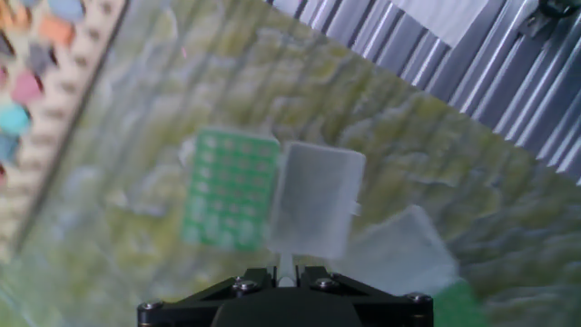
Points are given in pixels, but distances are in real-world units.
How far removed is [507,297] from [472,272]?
2.94 inches

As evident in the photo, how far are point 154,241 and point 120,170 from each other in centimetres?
10.9

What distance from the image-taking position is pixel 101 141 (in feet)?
1.787

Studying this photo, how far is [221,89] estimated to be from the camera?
54.5 centimetres

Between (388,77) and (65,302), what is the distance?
547 millimetres

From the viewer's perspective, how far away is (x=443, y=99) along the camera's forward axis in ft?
1.875

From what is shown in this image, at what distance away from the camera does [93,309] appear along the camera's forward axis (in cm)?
58.6

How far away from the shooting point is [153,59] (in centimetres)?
53.2

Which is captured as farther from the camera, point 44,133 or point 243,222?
point 44,133

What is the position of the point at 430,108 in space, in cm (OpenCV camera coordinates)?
(19.1, -7.1, 57.0)

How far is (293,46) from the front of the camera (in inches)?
21.32

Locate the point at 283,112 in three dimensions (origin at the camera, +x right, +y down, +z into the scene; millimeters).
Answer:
(-13, -64, 556)

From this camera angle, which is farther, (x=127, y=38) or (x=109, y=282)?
(x=109, y=282)

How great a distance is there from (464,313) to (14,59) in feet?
2.044

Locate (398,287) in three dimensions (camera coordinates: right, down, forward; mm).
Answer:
(158, 190, 613)

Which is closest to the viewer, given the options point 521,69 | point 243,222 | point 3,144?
point 243,222

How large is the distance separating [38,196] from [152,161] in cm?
15.5

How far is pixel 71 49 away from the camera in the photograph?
51.4 cm

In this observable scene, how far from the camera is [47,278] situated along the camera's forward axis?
572mm

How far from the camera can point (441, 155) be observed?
1.911ft

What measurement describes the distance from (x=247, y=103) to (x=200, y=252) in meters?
0.221

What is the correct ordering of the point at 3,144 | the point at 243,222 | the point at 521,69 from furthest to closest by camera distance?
the point at 521,69 → the point at 3,144 → the point at 243,222

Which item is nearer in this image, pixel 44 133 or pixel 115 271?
pixel 44 133
